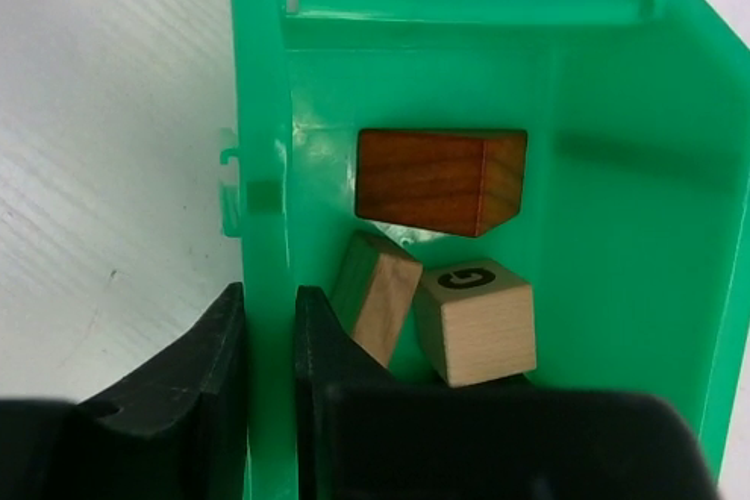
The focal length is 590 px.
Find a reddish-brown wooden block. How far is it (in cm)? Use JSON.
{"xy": [435, 181], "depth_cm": 18.0}
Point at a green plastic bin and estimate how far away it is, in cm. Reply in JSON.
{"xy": [262, 88], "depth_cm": 12.2}
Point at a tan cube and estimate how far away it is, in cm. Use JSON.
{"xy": [476, 320], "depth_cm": 18.7}
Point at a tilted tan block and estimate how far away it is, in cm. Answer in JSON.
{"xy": [373, 297], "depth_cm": 18.4}
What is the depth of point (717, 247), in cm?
14.7
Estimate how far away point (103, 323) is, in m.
0.203
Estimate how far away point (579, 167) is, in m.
0.191
